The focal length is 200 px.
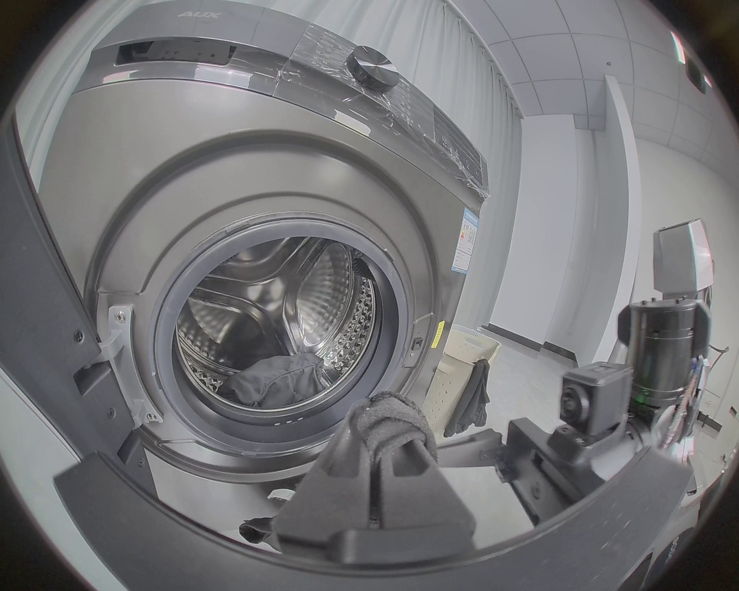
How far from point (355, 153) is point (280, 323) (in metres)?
0.418

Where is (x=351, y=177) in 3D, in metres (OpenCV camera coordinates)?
(-0.018, -0.121, 0.187)

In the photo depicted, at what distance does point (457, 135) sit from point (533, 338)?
2.481m

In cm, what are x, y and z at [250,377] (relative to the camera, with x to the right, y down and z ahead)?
(-24.3, 17.0, 35.6)

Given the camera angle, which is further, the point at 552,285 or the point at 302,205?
the point at 552,285

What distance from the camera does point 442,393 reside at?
0.598 meters

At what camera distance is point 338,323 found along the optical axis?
575 millimetres

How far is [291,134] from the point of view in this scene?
13.2cm

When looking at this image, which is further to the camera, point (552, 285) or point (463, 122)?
point (552, 285)

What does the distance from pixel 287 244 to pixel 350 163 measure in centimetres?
30.7

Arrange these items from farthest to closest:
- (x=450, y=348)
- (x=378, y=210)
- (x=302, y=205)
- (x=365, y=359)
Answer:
(x=450, y=348) > (x=365, y=359) > (x=378, y=210) > (x=302, y=205)

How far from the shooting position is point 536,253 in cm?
182.6

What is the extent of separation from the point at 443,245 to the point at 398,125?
176mm

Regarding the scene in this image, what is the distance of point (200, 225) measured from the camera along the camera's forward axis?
4.90 inches

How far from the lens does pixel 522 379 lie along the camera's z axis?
1.163 meters

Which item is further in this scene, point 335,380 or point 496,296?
point 496,296

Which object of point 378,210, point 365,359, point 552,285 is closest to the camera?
point 378,210

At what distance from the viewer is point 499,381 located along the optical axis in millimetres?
1127

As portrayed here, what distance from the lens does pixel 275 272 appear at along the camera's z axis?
0.427 m

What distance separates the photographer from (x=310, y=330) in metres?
0.540

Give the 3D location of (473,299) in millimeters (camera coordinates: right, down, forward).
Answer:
(982, 38, 1750)

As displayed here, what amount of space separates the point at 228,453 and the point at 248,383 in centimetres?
17.6

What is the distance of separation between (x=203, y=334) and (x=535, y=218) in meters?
2.880
